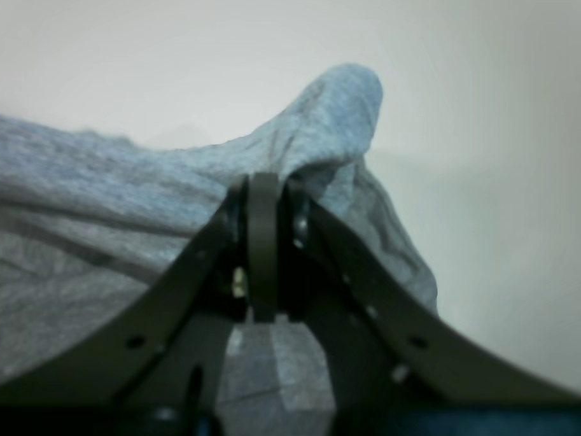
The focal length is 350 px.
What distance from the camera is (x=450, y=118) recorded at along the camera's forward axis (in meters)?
0.229

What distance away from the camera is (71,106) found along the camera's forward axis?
0.638ft

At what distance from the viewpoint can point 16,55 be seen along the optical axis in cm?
19.3

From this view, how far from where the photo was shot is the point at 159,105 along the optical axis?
0.658 ft

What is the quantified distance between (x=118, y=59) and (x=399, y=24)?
0.178m

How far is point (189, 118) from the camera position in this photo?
0.665ft

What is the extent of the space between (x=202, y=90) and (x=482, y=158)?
18.4 cm

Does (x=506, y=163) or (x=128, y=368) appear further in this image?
(x=506, y=163)

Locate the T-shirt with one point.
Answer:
[48,199]

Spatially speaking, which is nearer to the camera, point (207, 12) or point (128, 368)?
point (128, 368)

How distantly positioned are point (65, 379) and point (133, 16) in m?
0.217

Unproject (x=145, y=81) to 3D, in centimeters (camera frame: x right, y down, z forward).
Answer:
(-8.3, -7.8, 20.1)

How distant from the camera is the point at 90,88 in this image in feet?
0.645

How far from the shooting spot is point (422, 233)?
0.708 feet

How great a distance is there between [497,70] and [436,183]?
0.097 m

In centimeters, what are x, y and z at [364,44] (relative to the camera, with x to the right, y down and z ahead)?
(4.8, -11.2, 22.5)

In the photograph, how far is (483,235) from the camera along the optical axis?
0.222 metres
